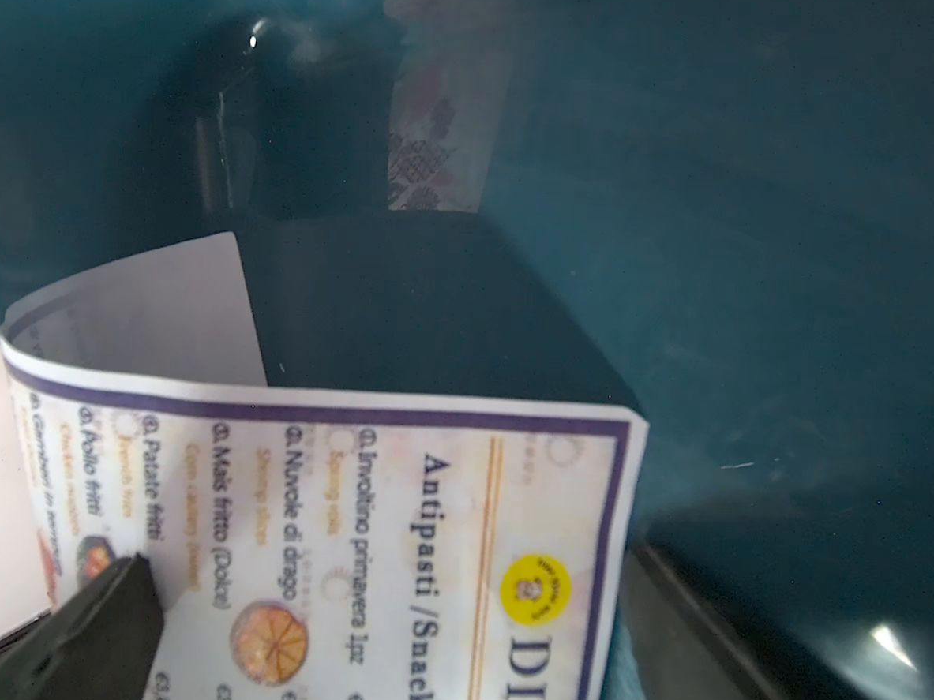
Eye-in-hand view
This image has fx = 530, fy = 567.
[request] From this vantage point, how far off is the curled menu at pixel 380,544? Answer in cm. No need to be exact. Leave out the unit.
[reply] 10
